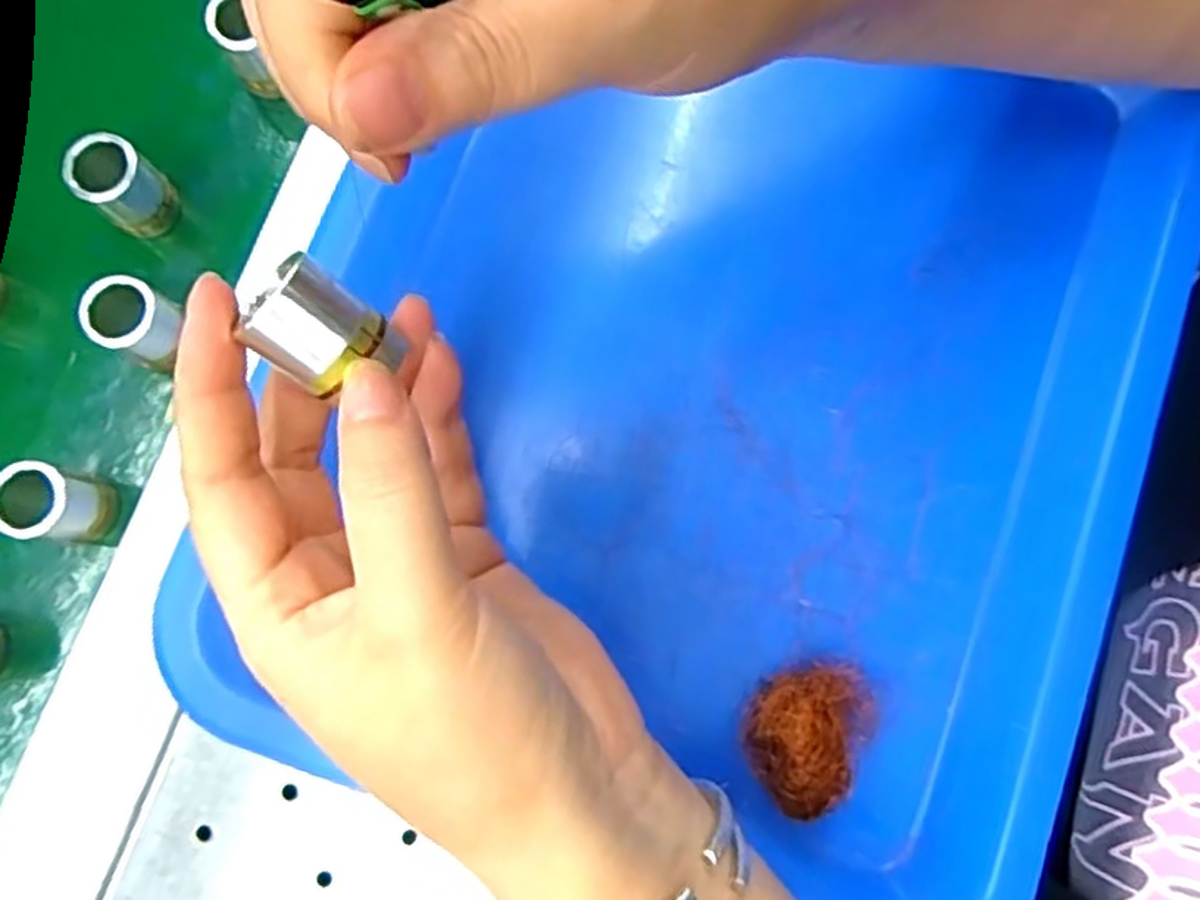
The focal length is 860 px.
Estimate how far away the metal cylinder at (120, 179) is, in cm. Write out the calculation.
Endpoints: (69, 146), (174, 221)
Actual size ~ 4.3 cm
Size in pixels = sqrt((174 - 69)**2 + (221 - 146)**2) = 129 px
Distance = focal length * actual size / size in pixels = 860 * 4.3 / 129 = 28.7 cm
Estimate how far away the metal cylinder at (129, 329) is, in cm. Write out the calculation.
Endpoints: (81, 296), (179, 337)
Actual size ~ 3.4 cm
Size in pixels = sqrt((179 - 81)**2 + (337 - 296)**2) = 106 px
Distance = focal length * actual size / size in pixels = 860 * 3.4 / 106 = 27.6 cm
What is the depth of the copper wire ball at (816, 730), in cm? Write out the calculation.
Endpoints: (808, 660), (808, 822)
Actual size ~ 4.8 cm
Size in pixels = 822 - 660 = 162 px
Distance = focal length * actual size / size in pixels = 860 * 4.8 / 162 = 25.5 cm
